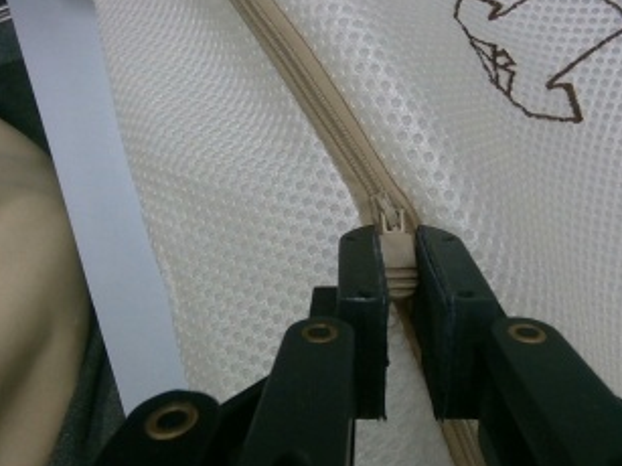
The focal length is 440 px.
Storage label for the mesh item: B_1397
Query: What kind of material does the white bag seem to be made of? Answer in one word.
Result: Mesh
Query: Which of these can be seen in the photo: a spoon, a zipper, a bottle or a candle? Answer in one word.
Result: Zipper
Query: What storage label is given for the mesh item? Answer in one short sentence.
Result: The storage label for the mesh item is B_1397.
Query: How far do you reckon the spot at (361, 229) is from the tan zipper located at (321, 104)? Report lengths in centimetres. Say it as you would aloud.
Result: four centimetres
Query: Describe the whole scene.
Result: A dark gripper is closing around the pull of a tan zipper on a white mesh fabric item. Part of a brown outlined design shows on the mesh at the upper right. A pale flat strip and a beige shape are on the left.
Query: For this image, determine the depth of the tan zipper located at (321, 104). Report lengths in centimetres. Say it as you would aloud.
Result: eleven centimetres
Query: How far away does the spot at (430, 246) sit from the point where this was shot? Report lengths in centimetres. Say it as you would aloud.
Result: nine centimetres
